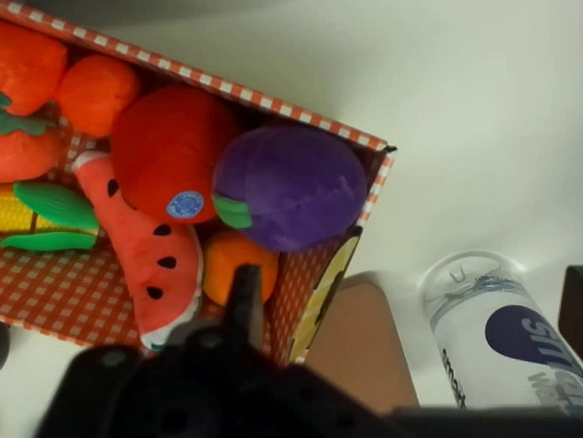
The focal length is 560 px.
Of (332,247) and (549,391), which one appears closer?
(549,391)

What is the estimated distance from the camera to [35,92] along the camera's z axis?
331 mm

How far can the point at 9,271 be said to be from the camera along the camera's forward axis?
360mm

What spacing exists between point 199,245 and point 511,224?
223 mm

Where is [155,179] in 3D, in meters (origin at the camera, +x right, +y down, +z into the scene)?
(-0.076, -0.022, 0.314)

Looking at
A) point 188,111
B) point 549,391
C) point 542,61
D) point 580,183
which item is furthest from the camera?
point 580,183

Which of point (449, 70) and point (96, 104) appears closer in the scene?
point (96, 104)

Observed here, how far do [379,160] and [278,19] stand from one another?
0.130 meters

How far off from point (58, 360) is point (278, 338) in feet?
0.692

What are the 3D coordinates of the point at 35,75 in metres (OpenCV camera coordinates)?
(-0.149, -0.083, 0.326)

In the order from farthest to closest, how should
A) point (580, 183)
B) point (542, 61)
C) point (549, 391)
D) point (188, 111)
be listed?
1. point (580, 183)
2. point (542, 61)
3. point (188, 111)
4. point (549, 391)

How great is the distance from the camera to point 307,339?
32.6 cm

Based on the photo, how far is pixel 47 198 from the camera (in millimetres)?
367

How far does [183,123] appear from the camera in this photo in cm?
31.1

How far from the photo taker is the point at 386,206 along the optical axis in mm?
401

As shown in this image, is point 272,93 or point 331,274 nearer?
point 331,274

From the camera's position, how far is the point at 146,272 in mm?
352

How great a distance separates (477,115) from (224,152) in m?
0.180

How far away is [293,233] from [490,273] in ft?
0.628

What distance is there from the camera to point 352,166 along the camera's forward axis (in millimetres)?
272

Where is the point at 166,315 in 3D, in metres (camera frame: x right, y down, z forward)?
(-0.078, 0.061, 0.351)

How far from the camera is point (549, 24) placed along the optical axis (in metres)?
0.350

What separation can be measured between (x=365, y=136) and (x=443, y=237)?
15.5cm
